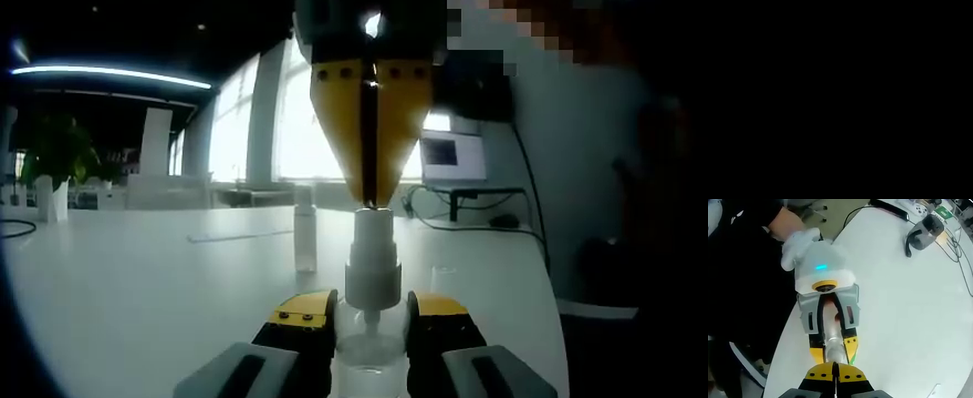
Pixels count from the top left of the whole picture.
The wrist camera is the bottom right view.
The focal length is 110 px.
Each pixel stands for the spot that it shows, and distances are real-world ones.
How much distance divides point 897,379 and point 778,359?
12.42 inches

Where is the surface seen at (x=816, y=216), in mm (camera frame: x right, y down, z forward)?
(-311, -1139, 1193)

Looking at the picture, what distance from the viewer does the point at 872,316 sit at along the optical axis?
0.237m

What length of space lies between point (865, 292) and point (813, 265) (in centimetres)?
16.6

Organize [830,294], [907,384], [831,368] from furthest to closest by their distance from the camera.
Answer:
1. [907,384]
2. [830,294]
3. [831,368]

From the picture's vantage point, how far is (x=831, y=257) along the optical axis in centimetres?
10.5

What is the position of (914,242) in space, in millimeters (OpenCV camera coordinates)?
(231, -183, 263)

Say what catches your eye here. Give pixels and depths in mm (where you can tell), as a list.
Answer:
- bottle (831, 337)
- table (902, 301): 248 mm

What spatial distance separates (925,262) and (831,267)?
13.74 inches

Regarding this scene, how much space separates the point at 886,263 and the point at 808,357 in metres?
0.295

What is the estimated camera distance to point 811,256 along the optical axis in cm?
10.4

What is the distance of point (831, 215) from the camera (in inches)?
47.65

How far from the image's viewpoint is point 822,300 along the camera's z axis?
6.74 inches

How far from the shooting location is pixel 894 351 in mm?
227

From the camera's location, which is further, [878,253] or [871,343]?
[878,253]

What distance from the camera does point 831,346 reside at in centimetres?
16.1

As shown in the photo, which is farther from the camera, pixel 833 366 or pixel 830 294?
pixel 830 294

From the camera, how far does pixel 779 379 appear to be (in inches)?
7.72
